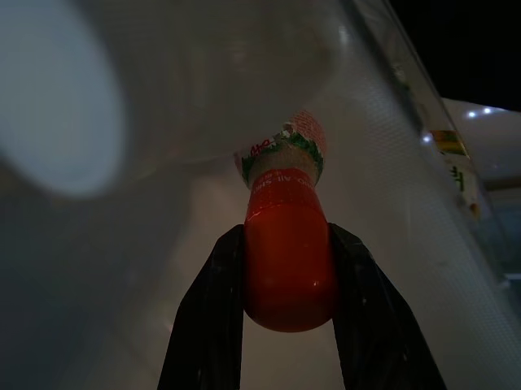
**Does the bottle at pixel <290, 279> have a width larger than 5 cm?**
No.

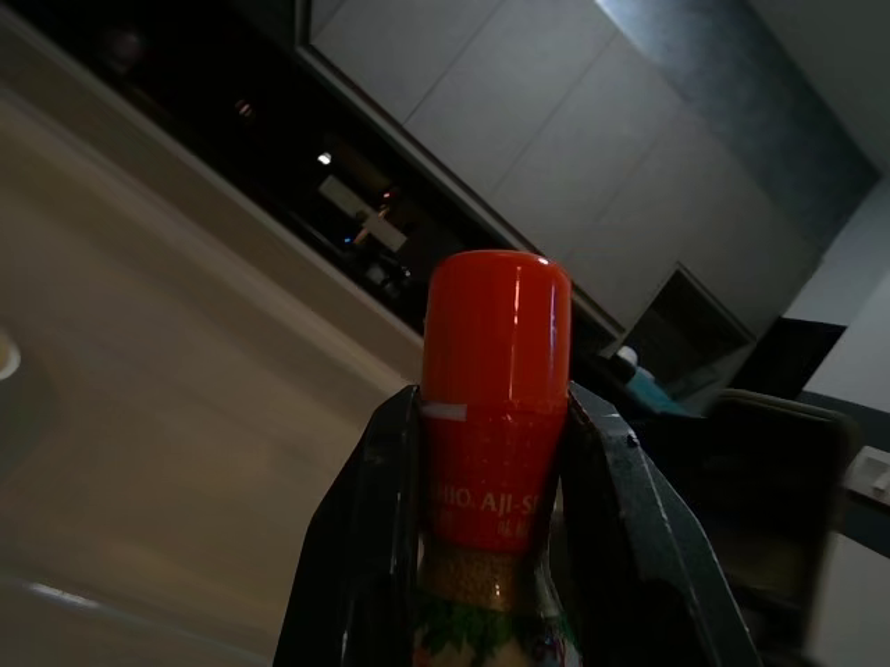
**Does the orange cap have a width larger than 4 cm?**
No.

